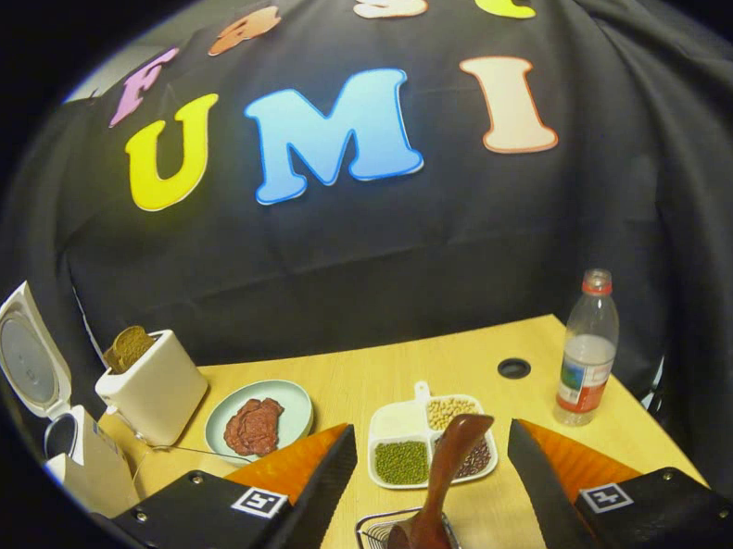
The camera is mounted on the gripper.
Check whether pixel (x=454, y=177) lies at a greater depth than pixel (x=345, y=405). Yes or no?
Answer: Yes
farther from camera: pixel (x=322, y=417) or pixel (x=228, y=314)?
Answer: Of pixel (x=322, y=417) and pixel (x=228, y=314), the one with the larger depth is pixel (x=228, y=314).
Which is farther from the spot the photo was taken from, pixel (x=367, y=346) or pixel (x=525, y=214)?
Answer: Looking at pixel (x=367, y=346) and pixel (x=525, y=214), the one further back is pixel (x=367, y=346).
